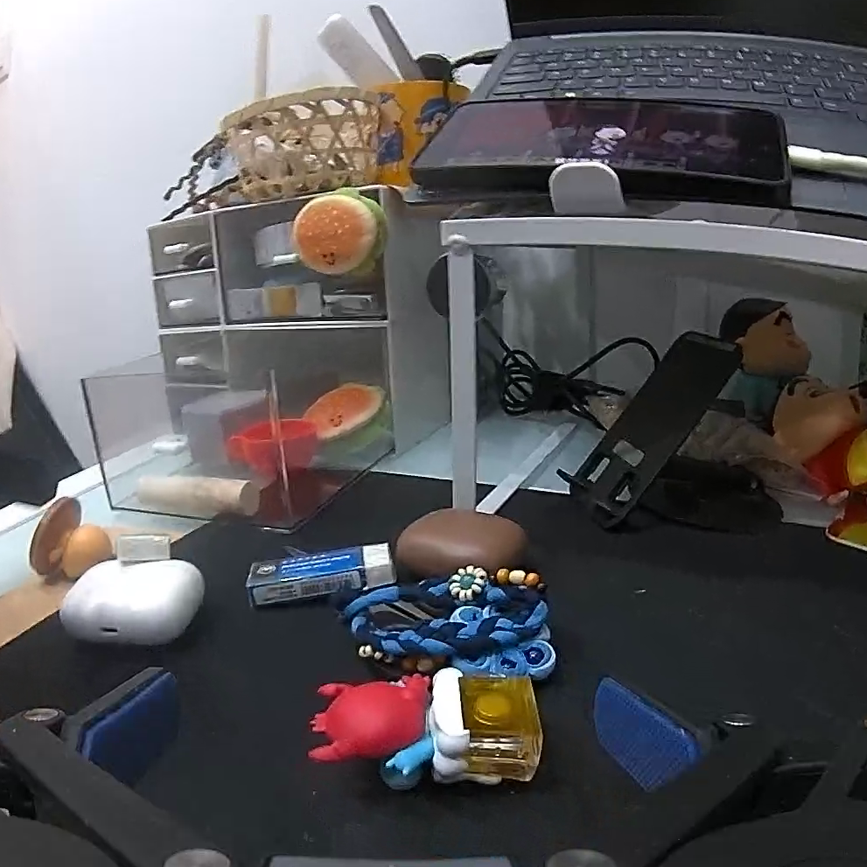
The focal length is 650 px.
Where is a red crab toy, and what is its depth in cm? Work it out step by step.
Pixel: (374, 718)
Opposite edges: (312, 721), (425, 715)
Apparent size = sqrt((425 - 312)^2 + (721 - 715)^2) = 113 px
Physical size ≈ 3.1 cm
Depth = focal length * physical size / apparent size = 650 * 3.1 / 113 = 17.8 cm
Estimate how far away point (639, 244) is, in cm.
22.6
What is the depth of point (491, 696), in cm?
17.1
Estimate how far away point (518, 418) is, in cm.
51.3
